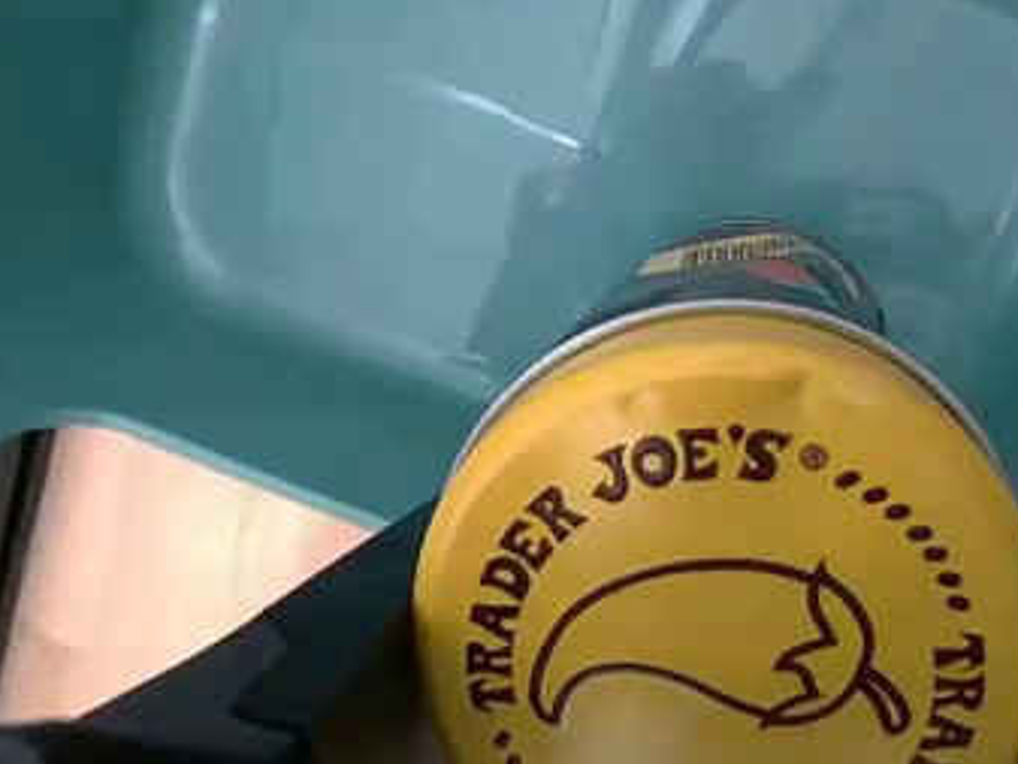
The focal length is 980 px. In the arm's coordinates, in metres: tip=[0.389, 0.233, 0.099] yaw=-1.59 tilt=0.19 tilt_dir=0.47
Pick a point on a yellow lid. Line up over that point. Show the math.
Yellow lid: at (729, 614)
Going straight down, the gripper lands at: (699, 548)
Offset right in the picture ~ 0.002 m
Offset up in the picture ~ 0.010 m, ignoring height (the point only appears below the landing spot because of the viewpoint)
Picture right, in the arm's axes = (cos(yaw), sin(yaw)) = (cos(-1.59), sin(-1.59)) = (-0.019, -1.000)
Picture up, in the arm's axes = (-sin(yaw), cos(yaw)) = (1.000, -0.019)
Move = offset right * picture right + offset up * picture up = 0.002 * (-0.019, -1.000) + 0.010 * (1.000, -0.019) = (0.010, -0.002) m
New position = tip + move = (0.389, 0.233) + (0.010, -0.002) = (0.399, 0.231) m
Length of the move = sqrt(0.010**2 + (-0.002)**2) = 0.010 m
Lined up already (within 0.02 m)? 0.010 < 0.02, so yes
